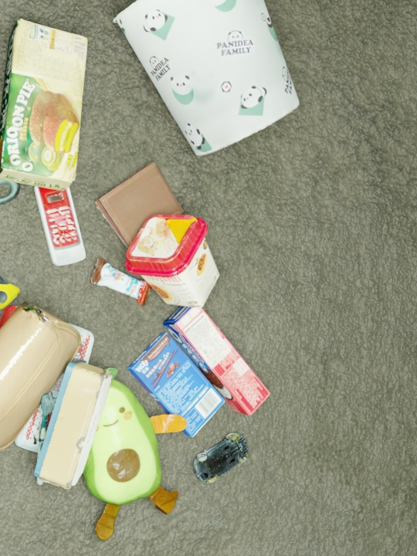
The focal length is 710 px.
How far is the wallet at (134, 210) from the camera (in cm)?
115.3
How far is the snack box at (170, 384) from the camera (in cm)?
115.6
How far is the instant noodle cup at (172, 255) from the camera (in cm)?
111.2
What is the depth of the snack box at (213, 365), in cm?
116.9
